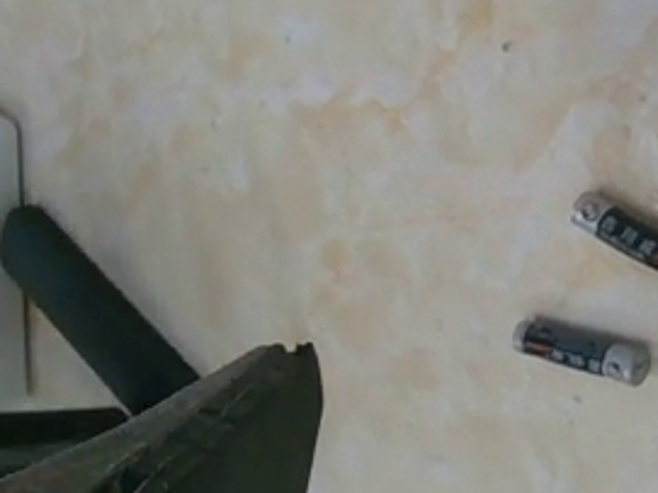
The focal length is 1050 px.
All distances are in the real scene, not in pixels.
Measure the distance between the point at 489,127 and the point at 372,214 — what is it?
0.062 m

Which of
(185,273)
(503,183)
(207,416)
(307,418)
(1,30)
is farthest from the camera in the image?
(1,30)

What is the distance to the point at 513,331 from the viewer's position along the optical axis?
31.7 centimetres

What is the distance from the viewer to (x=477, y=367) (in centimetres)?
33.4

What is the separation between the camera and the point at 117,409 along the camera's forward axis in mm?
481

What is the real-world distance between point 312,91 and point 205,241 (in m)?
0.094

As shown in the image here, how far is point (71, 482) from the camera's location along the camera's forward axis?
0.102 meters

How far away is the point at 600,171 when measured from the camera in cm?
27.9

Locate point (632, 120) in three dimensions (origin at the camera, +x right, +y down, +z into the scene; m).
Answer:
(0.079, -0.033, 0.267)

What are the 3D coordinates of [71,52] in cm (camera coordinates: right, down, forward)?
(-10.1, -8.0, 46.8)

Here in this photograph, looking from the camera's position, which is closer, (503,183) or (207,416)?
(207,416)

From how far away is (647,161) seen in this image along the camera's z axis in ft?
0.873

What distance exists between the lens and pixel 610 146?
0.274m

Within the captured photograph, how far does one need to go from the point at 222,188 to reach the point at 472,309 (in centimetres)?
12.4

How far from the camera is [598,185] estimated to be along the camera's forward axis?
28.1 cm

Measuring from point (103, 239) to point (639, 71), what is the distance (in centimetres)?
28.6

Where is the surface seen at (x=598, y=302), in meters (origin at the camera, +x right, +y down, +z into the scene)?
(0.076, 0.016, 0.290)

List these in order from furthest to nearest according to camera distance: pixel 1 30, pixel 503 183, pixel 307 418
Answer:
pixel 1 30
pixel 503 183
pixel 307 418

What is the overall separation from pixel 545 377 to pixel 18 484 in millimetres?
232

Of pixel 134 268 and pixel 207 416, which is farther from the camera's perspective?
pixel 134 268

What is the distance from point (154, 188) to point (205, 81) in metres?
0.061

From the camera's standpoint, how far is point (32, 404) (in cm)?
57.5
